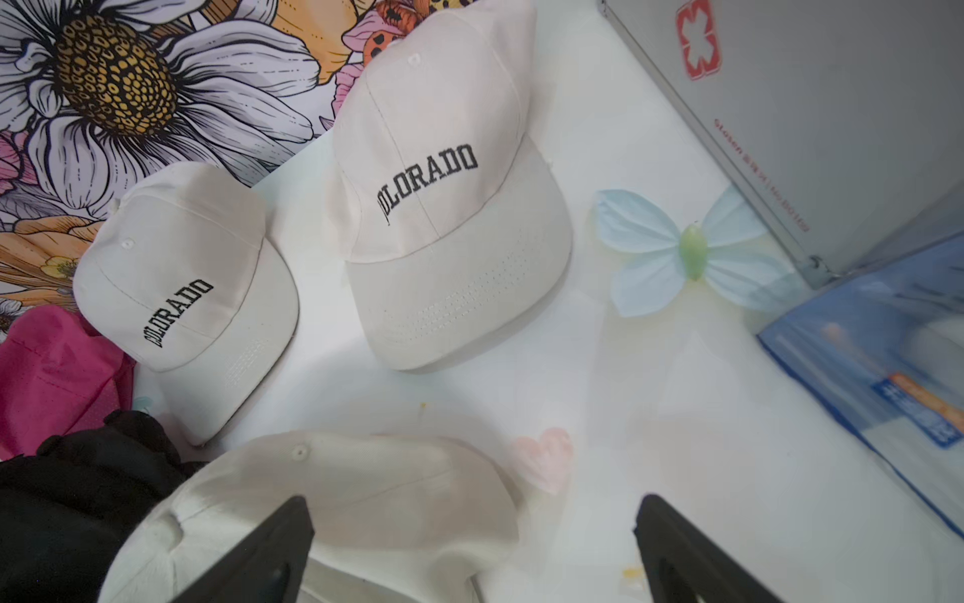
- Please estimate the fingertips' distance from the cream brim at pixel [433, 298]. Answer in centimetres.
- 15.8 cm
- The fabric at pixel [78, 493] is on the left or the right of the end effector?
- left
- How far must the end effector move forward until its tips are level with the fabric at pixel [78, 493], in centimetres?
- 8.2 cm
